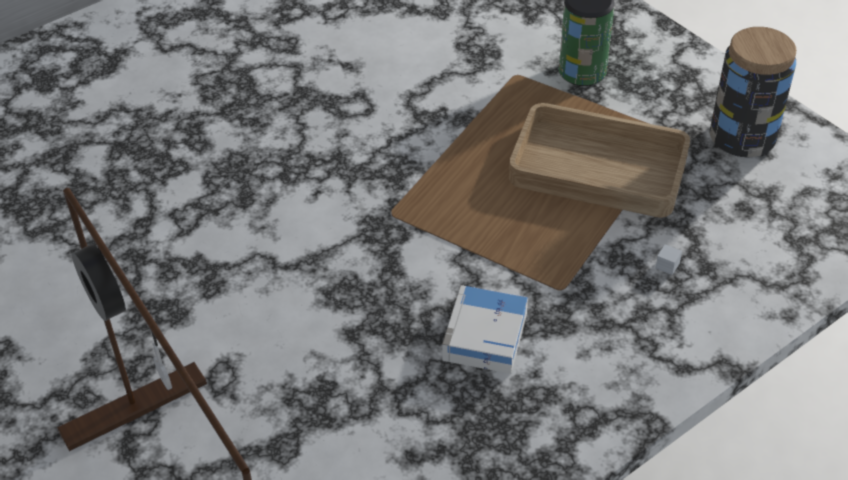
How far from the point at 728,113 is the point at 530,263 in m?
0.327

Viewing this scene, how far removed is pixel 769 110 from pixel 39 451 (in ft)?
3.099

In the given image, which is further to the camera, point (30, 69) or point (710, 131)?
point (30, 69)

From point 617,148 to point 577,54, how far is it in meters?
0.148

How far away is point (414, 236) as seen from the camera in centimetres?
151.6

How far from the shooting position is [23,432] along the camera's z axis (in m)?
1.326

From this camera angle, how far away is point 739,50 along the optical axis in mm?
1513

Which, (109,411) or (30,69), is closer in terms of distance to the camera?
(109,411)

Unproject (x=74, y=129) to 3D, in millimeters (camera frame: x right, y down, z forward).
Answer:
(-466, -147, 1659)

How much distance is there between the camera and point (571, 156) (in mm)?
1602

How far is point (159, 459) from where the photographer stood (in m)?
1.301

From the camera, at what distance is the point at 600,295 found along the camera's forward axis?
1447 millimetres

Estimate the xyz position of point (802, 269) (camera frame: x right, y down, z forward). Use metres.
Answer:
(0.447, 0.035, 1.470)

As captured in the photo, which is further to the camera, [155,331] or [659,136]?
[659,136]

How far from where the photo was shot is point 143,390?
1.347m

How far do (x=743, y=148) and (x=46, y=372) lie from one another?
89.1 cm

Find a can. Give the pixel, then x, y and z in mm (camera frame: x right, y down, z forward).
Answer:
[585, 40], at (213, -264, 1645)

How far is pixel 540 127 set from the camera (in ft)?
5.384
